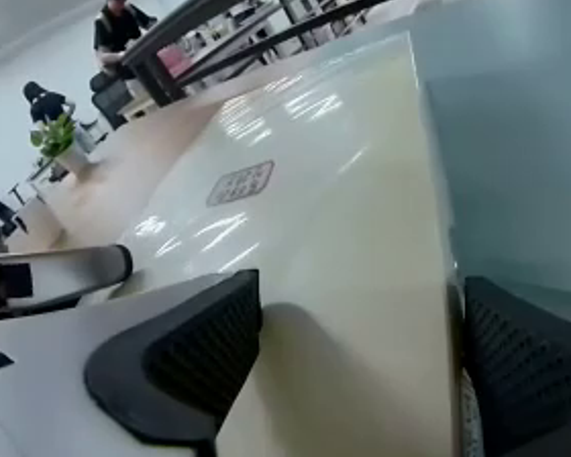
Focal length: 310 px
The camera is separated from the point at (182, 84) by 1179mm.
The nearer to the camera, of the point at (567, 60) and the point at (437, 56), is the point at (567, 60).
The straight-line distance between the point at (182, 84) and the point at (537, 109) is 1289mm.
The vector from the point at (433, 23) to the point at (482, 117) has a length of 294mm.
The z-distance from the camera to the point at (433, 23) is 363mm.
